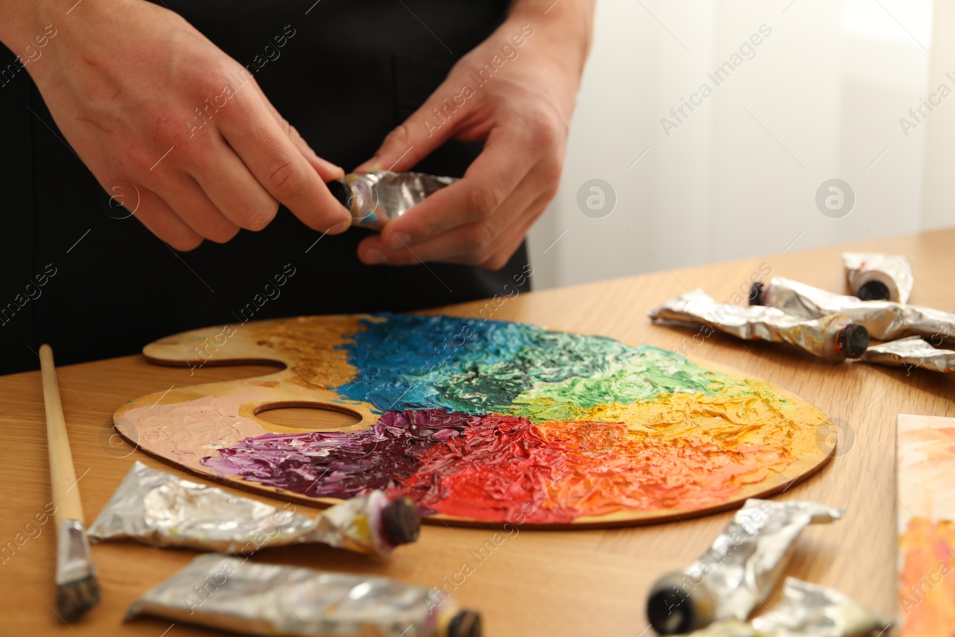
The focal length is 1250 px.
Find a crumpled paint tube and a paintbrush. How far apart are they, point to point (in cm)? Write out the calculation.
Crumpled paint tube: pixel (246, 519), depth ≈ 54.5 cm
Paintbrush: pixel (67, 507), depth ≈ 54.6 cm
Gap in the image plane ≈ 7.9 cm
Depth gap = 54.6 - 54.5 = 0.1 cm
Total distance = √(gap in the image plane² + depth gap²) = √(7.9² + 0.1²) = 7.9 cm
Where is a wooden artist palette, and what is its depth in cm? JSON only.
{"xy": [480, 418], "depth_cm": 67.3}
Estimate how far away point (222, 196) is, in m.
0.731
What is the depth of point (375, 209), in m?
0.827
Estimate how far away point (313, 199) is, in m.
0.749
